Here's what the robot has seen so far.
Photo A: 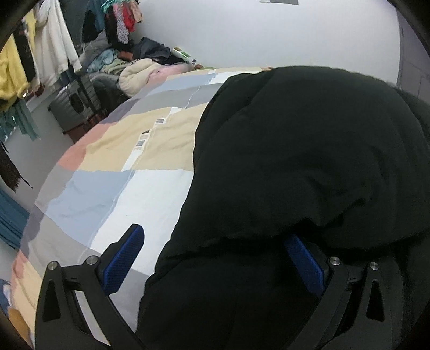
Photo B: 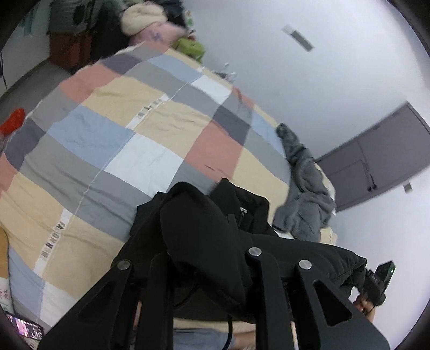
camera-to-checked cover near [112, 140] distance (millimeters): 402
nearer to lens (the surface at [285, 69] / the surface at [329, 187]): surface at [329, 187]
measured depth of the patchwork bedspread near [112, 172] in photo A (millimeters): 283
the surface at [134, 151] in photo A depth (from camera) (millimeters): 311
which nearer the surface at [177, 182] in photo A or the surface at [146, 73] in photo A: surface at [177, 182] in photo A
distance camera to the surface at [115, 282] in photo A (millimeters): 60
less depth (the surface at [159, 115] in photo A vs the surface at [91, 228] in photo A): surface at [91, 228] in photo A
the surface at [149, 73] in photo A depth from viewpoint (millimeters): 1148
